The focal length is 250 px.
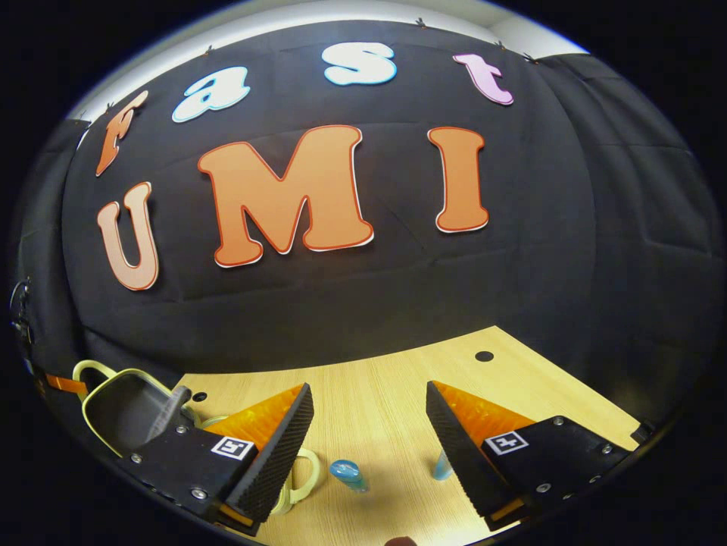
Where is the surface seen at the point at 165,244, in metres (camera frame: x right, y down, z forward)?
(-0.485, -0.084, 0.447)

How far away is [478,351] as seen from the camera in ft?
1.968

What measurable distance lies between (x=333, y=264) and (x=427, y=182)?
0.975 ft

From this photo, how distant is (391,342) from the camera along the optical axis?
0.651 meters

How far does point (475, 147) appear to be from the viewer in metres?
0.483

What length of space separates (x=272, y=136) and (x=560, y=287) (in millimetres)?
1008

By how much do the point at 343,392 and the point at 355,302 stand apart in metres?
0.259

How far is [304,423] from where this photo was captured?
115mm

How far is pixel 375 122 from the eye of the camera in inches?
17.13

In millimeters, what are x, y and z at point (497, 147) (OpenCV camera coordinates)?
(354, -379, 491)

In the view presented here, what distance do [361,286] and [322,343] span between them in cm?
21.3

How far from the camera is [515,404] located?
0.372m

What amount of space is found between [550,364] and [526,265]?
344 mm

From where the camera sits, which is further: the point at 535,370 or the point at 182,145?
the point at 535,370

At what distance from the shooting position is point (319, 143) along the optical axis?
0.432m

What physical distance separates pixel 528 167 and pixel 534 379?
25.33 inches

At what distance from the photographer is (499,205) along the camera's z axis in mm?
549

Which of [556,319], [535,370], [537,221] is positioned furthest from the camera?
[556,319]

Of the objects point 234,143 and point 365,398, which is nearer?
point 234,143

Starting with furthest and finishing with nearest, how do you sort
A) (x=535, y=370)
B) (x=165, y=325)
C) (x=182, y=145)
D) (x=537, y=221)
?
1. (x=537, y=221)
2. (x=165, y=325)
3. (x=535, y=370)
4. (x=182, y=145)

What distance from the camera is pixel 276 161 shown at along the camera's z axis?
0.433 m

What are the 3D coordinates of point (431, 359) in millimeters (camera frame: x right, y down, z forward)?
(187, 267, 615)

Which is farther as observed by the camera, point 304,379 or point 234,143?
point 304,379
